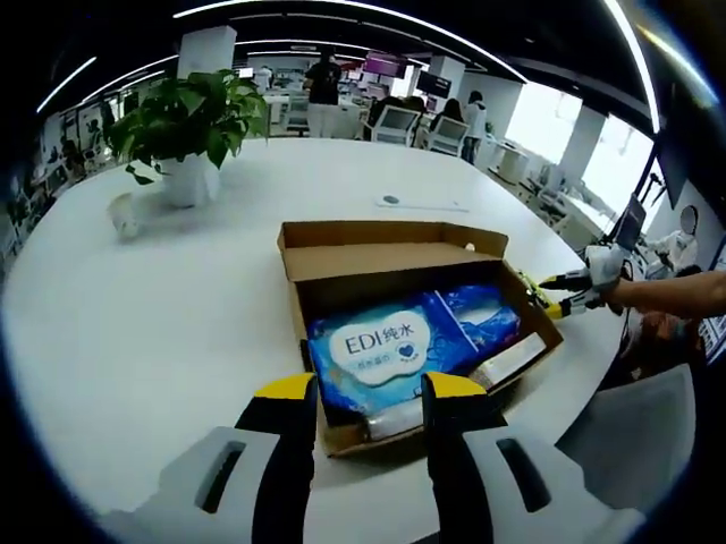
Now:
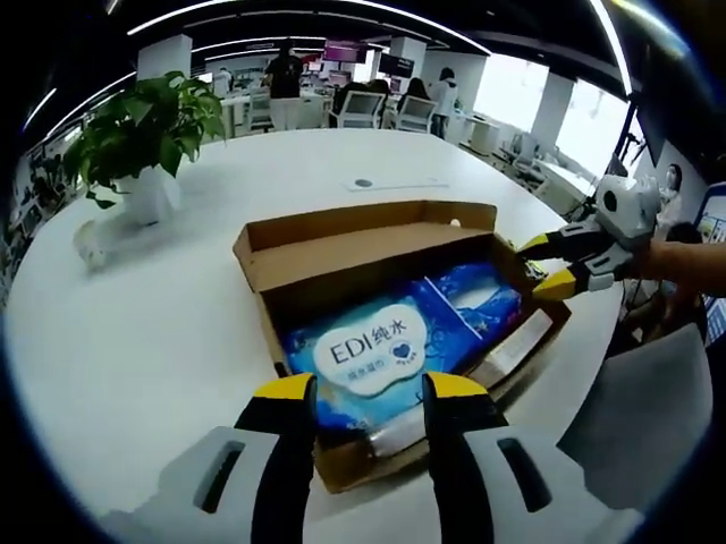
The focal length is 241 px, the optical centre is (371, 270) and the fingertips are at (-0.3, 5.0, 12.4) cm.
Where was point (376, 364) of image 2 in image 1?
[382, 358]
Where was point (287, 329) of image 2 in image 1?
[310, 318]
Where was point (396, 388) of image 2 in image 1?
[397, 382]
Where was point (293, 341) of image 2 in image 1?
[314, 329]
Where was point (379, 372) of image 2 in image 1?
[384, 365]
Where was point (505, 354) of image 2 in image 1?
[496, 366]
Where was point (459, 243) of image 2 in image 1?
[470, 265]
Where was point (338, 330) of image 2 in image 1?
[354, 325]
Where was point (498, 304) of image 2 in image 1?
[497, 324]
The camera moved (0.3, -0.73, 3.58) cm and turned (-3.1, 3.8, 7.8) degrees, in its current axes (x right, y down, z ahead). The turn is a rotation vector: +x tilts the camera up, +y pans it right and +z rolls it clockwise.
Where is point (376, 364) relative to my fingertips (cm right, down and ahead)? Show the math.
Match in image 1: (382, 358)
Lens distortion: small
Corrected for the turn = (382, 358) rotated by (3.1, -3.8, -7.8) degrees = (377, 342)
Shift in y = 342 - 364 = -22 px
Pixels from centre = 342 - 270 = 72 px
Depth = (focal length · move down - pixels from centre · move ahead) / shift = (241 · (-0.73) - 72 · 3.58) / (-22) = (-175.93 - 257.76) / (-22) = -433.69 / (-22) = 19.7 cm
Right of the camera ≈ 0.4 cm
Down from the camera ≈ 8.1 cm
Offset = (right, down, depth) - fingertips = (0.4, 8.1, 19.7) - (-0.3, 5.0, 12.4) = (0.7, 3.1, 7.3) cm
If I closed now, would that point be between the fingertips? no
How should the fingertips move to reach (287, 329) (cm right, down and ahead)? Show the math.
Match in image 1: (310, 318)
Lens distortion: too large to triangulate
Depth by eye ≈ 20.6 cm
Right of the camera ≈ -7.7 cm
Down from the camera ≈ 5.4 cm
Offset = (right, down, depth) - fingertips = (-7.7, 5.4, 20.6) - (-0.3, 5.0, 12.4) = (-7.4, 0.4, 8.2) cm
If I closed now, would that point be between the fingertips? no
